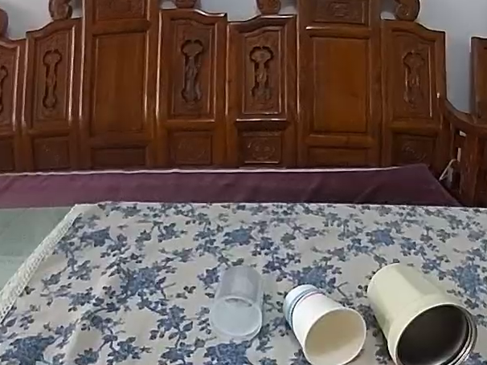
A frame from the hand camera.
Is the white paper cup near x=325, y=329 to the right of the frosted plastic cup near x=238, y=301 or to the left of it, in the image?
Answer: right
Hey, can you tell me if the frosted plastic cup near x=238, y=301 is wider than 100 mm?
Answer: No.
